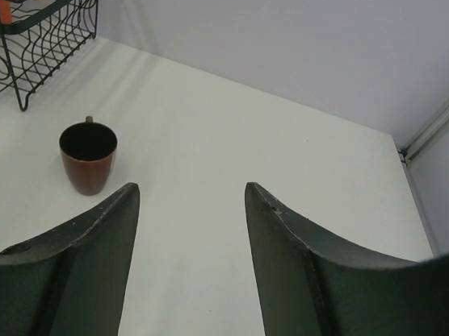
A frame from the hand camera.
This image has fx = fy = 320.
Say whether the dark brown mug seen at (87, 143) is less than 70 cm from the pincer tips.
yes
